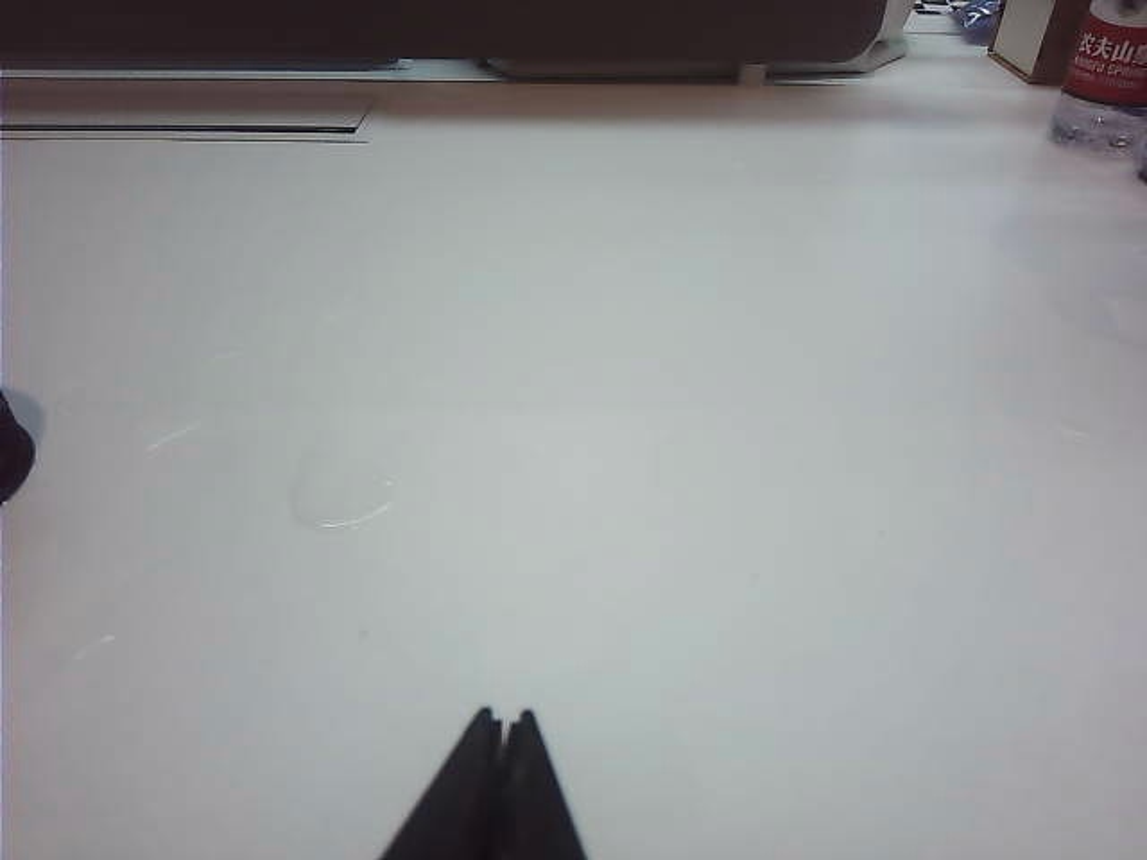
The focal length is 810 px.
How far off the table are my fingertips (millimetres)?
121

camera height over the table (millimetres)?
209

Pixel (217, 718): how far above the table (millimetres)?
0

